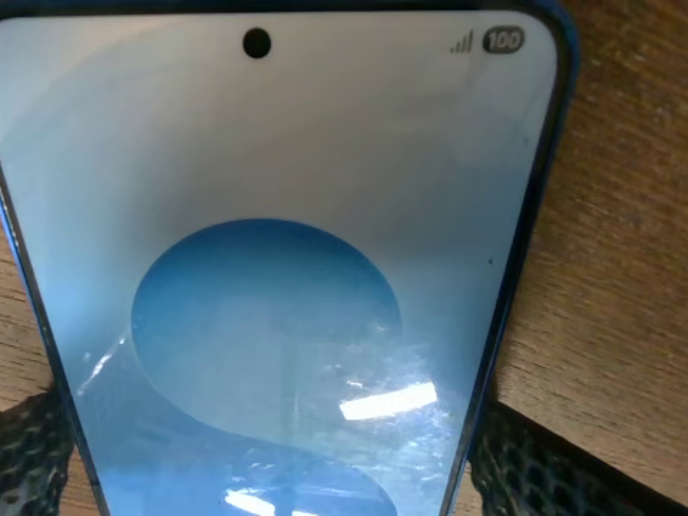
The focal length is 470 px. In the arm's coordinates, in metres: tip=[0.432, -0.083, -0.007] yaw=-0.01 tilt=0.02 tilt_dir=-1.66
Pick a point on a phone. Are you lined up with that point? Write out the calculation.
Phone: at (267, 159)
Going straight down, the gripper lands at: (274, 423)
Gap right in the image ≈ -0.002 m
Gap up in the image ≈ 0.056 m
Image right, in the arm's axes = (cos(yaw), sin(yaw)) = (cos(-0.01), sin(-0.01)) = (1.000, -0.010)
Image up, in the arm's axes = (-sin(yaw), cos(yaw)) = (0.010, 1.000)
Move = gap right × image right + gap up × image up = -0.002 × (1.000, -0.010) + 0.056 × (0.010, 1.000) = (-0.001, 0.056) m
New position = tip + move = (0.432, -0.083) + (-0.001, 0.056) = (0.431, -0.027) m
Distance to move = √((-0.001)² + 0.056²) = 0.056 m
Lined up (within 0.02 m)? 0.056 ≥ 0.02, so no
